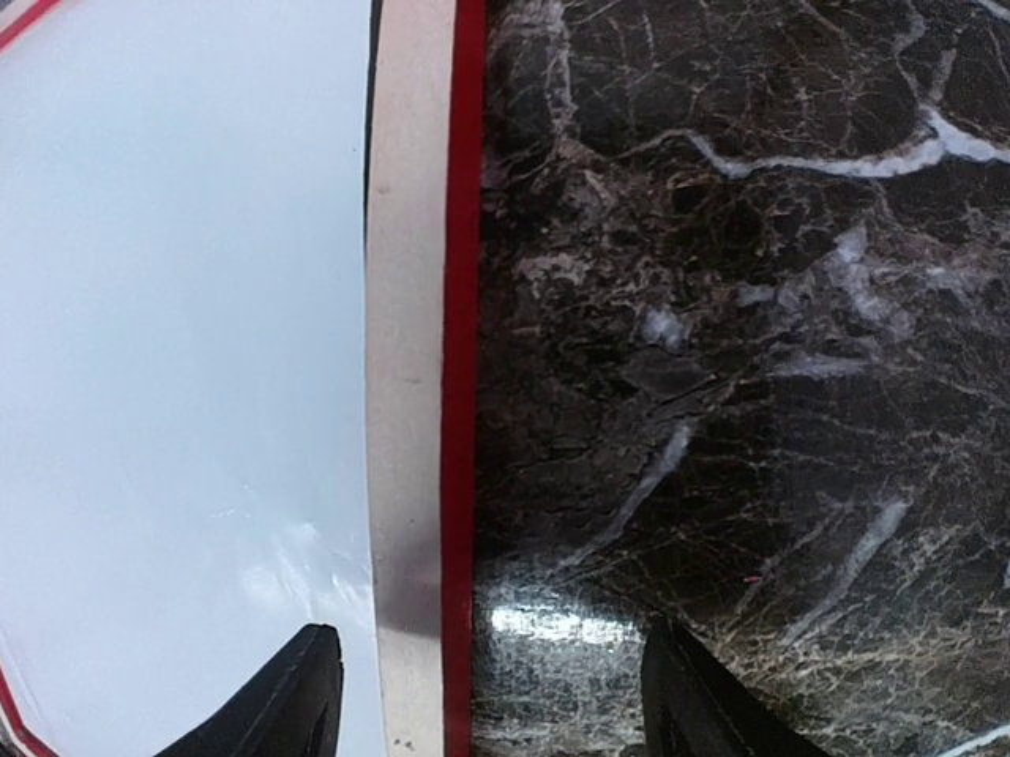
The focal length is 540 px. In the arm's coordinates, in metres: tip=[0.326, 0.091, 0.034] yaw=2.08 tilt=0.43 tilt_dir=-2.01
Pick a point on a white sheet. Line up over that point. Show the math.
White sheet: at (183, 511)
Where the gripper would land: (520, 597)
Offset right in the image ≈ -0.104 m
Offset up in the image ≈ 0.007 m
Image right, in the arm's axes = (cos(yaw), sin(yaw)) = (cos(2.08), sin(2.08)) = (-0.487, 0.873)
Image up, in the arm's axes = (-sin(yaw), cos(yaw)) = (-0.873, -0.487)
Move = offset right × image right + offset up × image up = -0.104 × (-0.487, 0.873) + 0.007 × (-0.873, -0.487) = (0.045, -0.094) m
Target = tip + move = (0.326, 0.091) + (0.045, -0.094) = (0.371, -0.003) m
Length of the move = √(0.045² + (-0.094)²) = 0.104 m
Lined up to begin with (within 0.02 m)? 0.104 ≥ 0.02, so no
